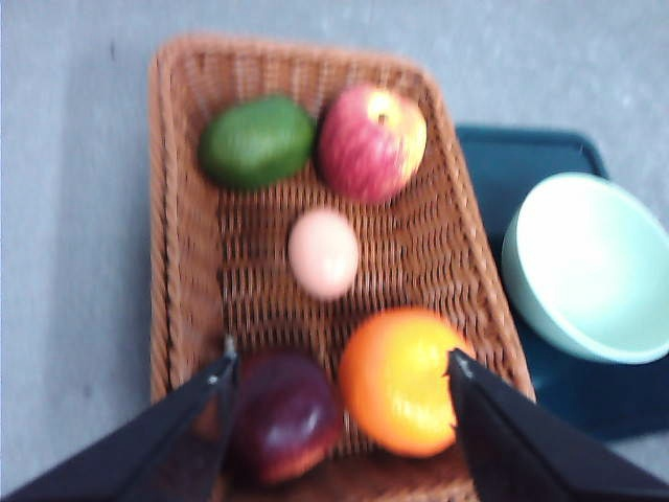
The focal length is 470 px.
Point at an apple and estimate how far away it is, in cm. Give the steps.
Position in the image: (372, 140)
Edge pixels: (353, 198), (389, 90)
Size in pixels = sqrt((389 - 353)^2 + (198 - 90)^2) = 114 px
True size ≈ 7.6 cm
Depth = focal length * true size / size in pixels = 470 * 7.6 / 114 = 31.3 cm
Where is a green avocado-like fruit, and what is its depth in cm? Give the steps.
Position in the image: (256, 143)
Edge pixels: (200, 161), (315, 126)
Size in pixels = sqrt((315 - 200)^2 + (161 - 126)^2) = 120 px
True size ≈ 7.7 cm
Depth = focal length * true size / size in pixels = 470 * 7.7 / 120 = 30.2 cm
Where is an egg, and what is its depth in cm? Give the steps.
Position in the image: (324, 255)
Edge pixels: (324, 208), (324, 299)
Size in pixels = 299 - 208 = 91 px
True size ≈ 5.8 cm
Depth = focal length * true size / size in pixels = 470 * 5.8 / 91 = 30.0 cm
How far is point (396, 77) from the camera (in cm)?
35.1
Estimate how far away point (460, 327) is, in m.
0.30
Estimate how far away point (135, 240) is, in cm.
30.4
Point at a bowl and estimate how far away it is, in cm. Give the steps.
Position in the image: (586, 251)
Edge pixels: (585, 174), (585, 358)
Size in pixels = 358 - 174 = 184 px
True size ≈ 14.1 cm
Depth = focal length * true size / size in pixels = 470 * 14.1 / 184 = 36.0 cm
